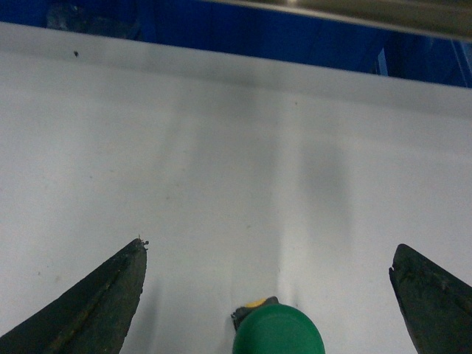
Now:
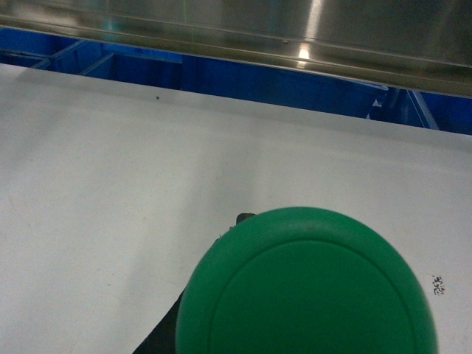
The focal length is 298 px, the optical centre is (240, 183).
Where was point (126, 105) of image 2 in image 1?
[26, 68]
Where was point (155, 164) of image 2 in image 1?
[75, 177]
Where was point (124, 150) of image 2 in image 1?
[24, 154]
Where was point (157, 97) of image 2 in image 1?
[76, 53]
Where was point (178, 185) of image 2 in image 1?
[112, 215]
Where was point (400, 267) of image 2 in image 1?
on the gripper
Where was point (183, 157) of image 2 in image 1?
[118, 162]
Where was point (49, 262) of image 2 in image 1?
out of view
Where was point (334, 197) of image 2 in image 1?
[345, 219]
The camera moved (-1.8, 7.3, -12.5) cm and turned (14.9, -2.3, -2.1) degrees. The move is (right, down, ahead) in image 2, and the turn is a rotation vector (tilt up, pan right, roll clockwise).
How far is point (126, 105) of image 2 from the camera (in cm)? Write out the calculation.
In image 1: (26, 68)
Lens distortion: small
Without the rotation = (26, 68) rotated by (-14.9, 2.3, 2.1) degrees = (59, 146)
Disparity in x = 59 - 126 = -67 px
Pixels from centre = 59 - 240 = -181 px
Depth = (focal length * move right - pixels from centre * move ahead) / disparity = (298 * (-1.8) - (-181) * (-12.5)) / (-67) = (-536.4 - 2262.5) / (-67) = -2798.9 / (-67) = 41.8 cm
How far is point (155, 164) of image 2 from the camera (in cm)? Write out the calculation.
In image 1: (75, 177)
Lens distortion: small
Without the rotation = (75, 177) rotated by (-14.9, 2.3, 2.1) degrees = (85, 249)
Disparity in y = 249 - 164 = 85 px
Pixels from centre = 249 - 183 = 66 px
Depth = (focal length * move down - pixels from centre * move ahead) / disparity = (298 * 7.3 - 66 * (-12.5)) / 85 = (2175.4 - (-825)) / 85 = 3000.4 / 85 = 35.3 cm
